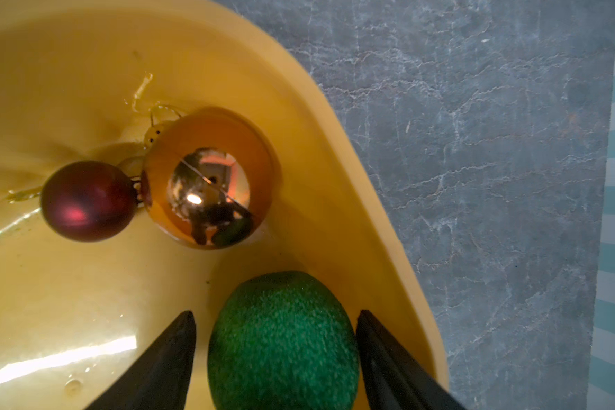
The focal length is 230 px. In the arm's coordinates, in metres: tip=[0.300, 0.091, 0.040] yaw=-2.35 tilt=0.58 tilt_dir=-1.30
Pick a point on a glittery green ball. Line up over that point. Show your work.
Glittery green ball: pixel (283, 354)
Going straight down, the gripper lands at: (279, 329)
Error right in the image ≈ -0.005 m
Error up in the image ≈ 0.002 m
Image right, in the arm's axes = (cos(yaw), sin(yaw)) = (cos(-2.35), sin(-2.35)) = (-0.703, -0.711)
Image up, in the arm's axes = (-sin(yaw), cos(yaw)) = (0.711, -0.703)
Move = error right · image right + error up · image up = -0.005 · (-0.703, -0.711) + 0.002 · (0.711, -0.703) = (0.005, 0.002) m
New position = tip + move = (0.300, 0.091) + (0.005, 0.002) = (0.305, 0.093) m
Length of the move = √(0.005² + 0.002²) = 0.005 m
Already lined up (within 0.02 m)? 0.005 < 0.02, so yes
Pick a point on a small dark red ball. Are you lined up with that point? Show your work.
Small dark red ball: pixel (87, 196)
Going straight down, the gripper lands at: (279, 329)
Error right in the image ≈ -0.068 m
Error up in the image ≈ 0.051 m
Image right, in the arm's axes = (cos(yaw), sin(yaw)) = (cos(-2.35), sin(-2.35)) = (-0.703, -0.711)
Image up, in the arm's axes = (-sin(yaw), cos(yaw)) = (0.711, -0.703)
Move = error right · image right + error up · image up = -0.068 · (-0.703, -0.711) + 0.051 · (0.711, -0.703) = (0.084, 0.012) m
New position = tip + move = (0.300, 0.091) + (0.084, 0.012) = (0.384, 0.103) m
Length of the move = √(0.084² + 0.012²) = 0.085 m
Lined up (within 0.02 m)? 0.085 ≥ 0.02, so no
